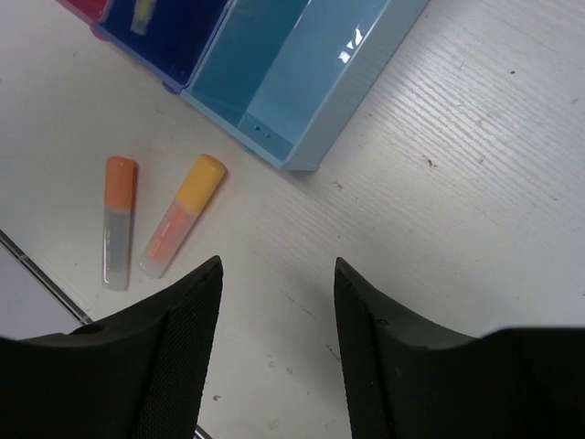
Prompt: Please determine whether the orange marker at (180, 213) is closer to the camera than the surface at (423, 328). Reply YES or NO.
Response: NO.

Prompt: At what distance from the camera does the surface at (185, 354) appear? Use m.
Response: Looks like 0.094 m.

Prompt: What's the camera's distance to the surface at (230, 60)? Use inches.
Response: I'd say 8.4 in.

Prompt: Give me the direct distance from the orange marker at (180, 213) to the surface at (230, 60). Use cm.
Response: Around 12.3 cm, point to point.

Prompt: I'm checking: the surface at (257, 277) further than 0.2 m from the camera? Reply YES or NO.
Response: YES.

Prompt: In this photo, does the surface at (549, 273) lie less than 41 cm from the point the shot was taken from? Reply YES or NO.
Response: YES.

